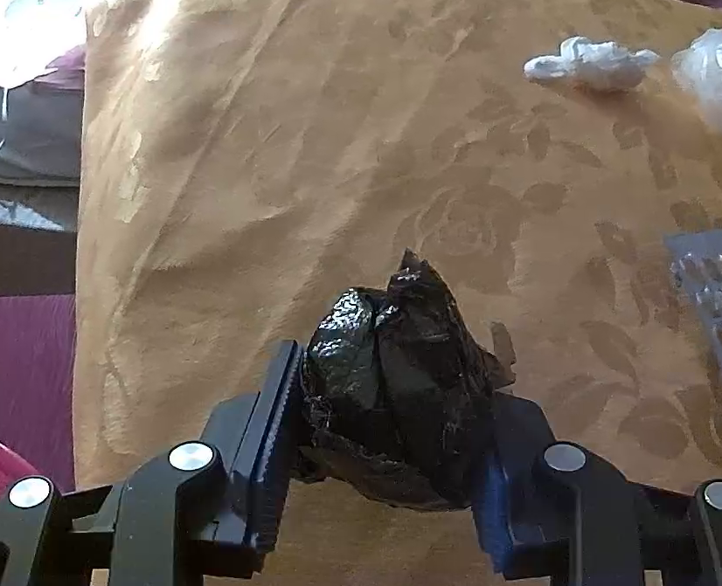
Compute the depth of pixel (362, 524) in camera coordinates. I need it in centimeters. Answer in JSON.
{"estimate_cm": 13.5}
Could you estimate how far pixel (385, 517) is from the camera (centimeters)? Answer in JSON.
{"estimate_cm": 13.6}
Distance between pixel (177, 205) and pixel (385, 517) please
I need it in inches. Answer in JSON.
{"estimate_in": 5.0}
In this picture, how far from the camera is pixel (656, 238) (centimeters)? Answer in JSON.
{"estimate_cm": 20.5}
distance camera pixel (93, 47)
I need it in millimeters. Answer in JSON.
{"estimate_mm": 293}
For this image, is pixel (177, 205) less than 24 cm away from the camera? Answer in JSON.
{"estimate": true}
